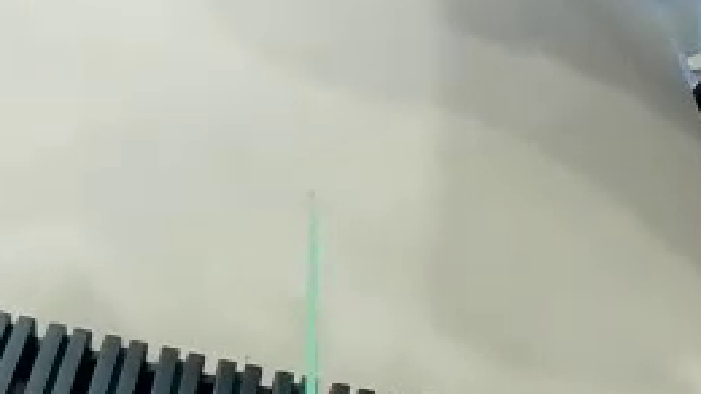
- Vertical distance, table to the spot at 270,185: 0.0 centimeters
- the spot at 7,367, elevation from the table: 2.2 centimeters
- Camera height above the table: 22.4 centimeters
